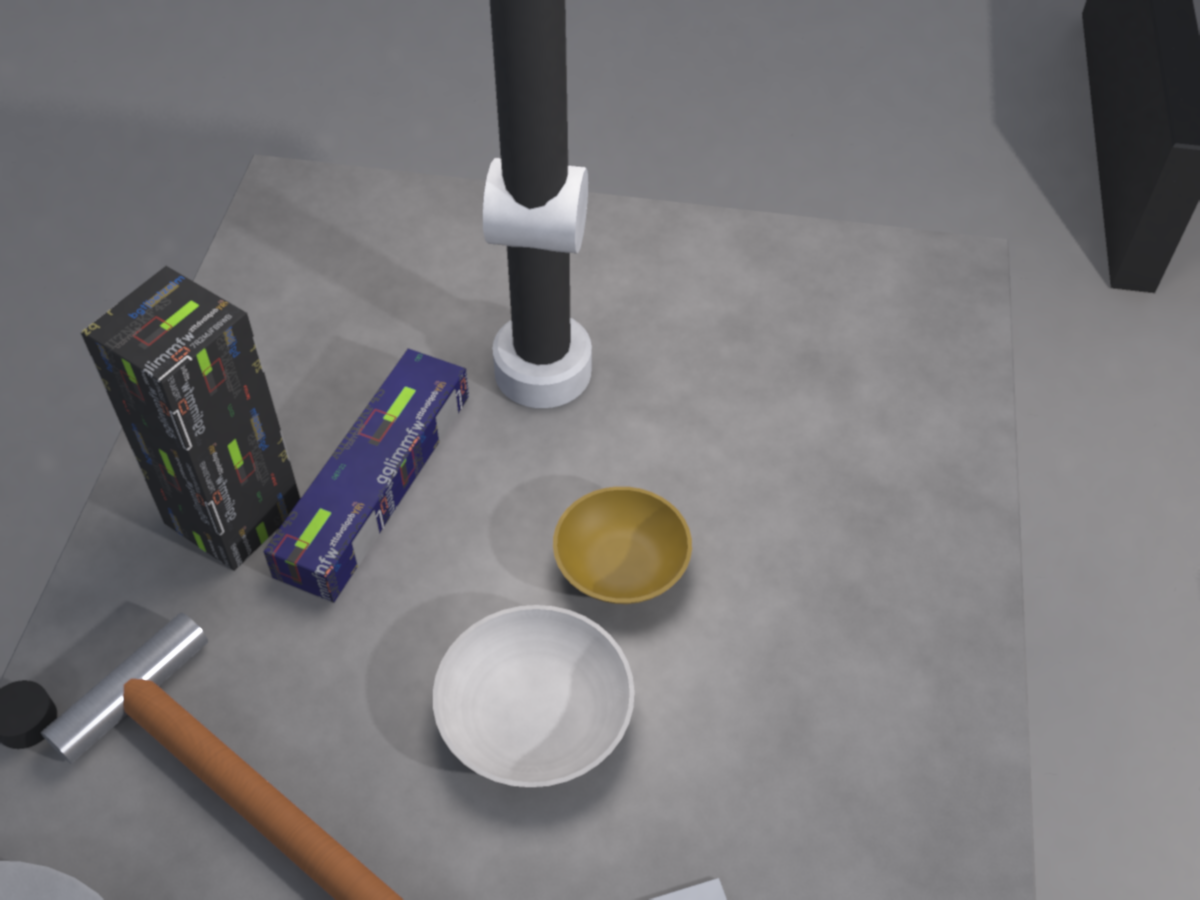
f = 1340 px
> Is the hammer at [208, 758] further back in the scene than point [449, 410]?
No
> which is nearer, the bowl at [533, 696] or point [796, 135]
The bowl at [533, 696]
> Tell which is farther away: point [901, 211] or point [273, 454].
Point [901, 211]
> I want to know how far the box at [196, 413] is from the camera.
80.5 cm
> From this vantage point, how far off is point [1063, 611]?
176.8 cm
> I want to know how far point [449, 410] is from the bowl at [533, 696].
23.7 cm
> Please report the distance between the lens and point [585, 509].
93.3 cm
